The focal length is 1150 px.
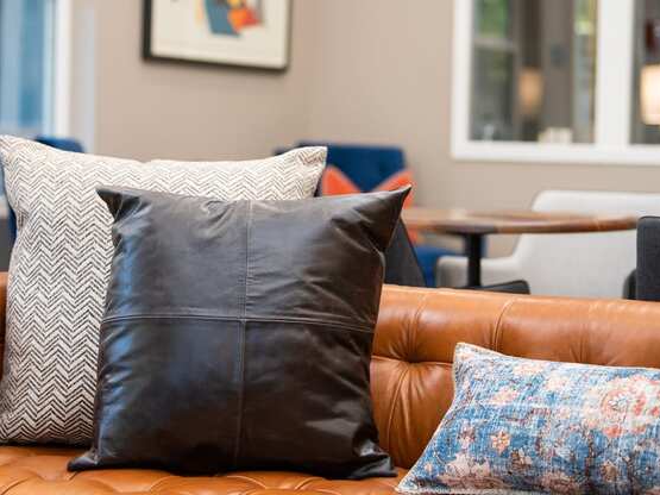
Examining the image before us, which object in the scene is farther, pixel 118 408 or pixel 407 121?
pixel 407 121

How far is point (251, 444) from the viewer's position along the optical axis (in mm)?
1850

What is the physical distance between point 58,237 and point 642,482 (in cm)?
112

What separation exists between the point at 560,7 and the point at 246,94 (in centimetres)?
166

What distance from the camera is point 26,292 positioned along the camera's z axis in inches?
81.9

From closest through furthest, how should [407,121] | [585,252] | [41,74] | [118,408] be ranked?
[118,408]
[585,252]
[41,74]
[407,121]

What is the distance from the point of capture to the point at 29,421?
2.03 metres

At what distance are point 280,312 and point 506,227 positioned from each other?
1492 millimetres

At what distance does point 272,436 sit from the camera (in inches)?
72.6

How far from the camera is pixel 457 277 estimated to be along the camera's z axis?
4.27 metres

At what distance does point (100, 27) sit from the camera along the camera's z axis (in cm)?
524

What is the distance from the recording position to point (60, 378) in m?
2.04

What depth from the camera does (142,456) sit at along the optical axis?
1.86 meters

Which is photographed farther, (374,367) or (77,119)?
(77,119)

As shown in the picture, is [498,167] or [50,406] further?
[498,167]

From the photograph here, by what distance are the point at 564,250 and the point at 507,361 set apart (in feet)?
8.92

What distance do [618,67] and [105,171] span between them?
13.0 feet

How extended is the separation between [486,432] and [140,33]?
4.16m

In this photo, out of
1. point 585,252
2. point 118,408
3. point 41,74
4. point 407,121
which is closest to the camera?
point 118,408

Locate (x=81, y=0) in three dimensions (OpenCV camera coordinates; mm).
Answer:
(-1125, -1117, 5195)

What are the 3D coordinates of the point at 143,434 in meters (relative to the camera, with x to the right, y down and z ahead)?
(-0.30, 0.30, 1.85)

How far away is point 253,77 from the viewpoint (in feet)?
19.8

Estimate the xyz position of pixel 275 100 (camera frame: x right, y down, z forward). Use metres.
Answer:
(-0.30, -0.79, 6.20)
